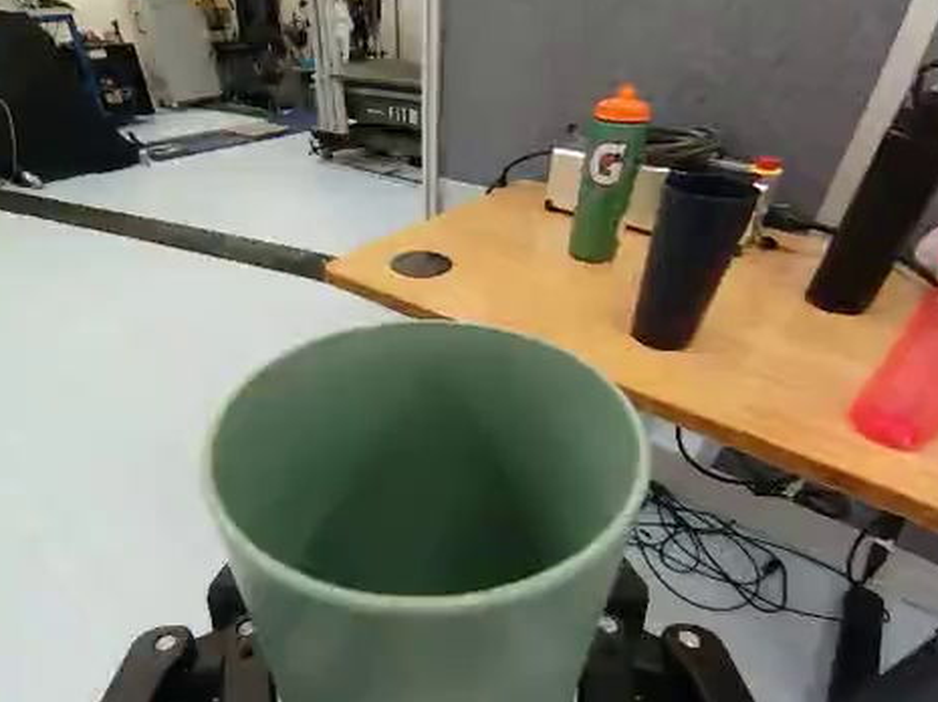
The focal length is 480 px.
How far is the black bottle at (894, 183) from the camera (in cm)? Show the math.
Physical span ≈ 6.9 cm
Opposite edges: (868, 169), (929, 201)
Span in the image = √((929 − 868)² + (201 − 169)²) = 69 px
Distance = focal length × physical span ÷ span in the image = 480 × 6.9 ÷ 69 = 48.0 cm
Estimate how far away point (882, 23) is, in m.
0.644
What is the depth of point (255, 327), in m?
1.847
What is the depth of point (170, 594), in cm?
102.0
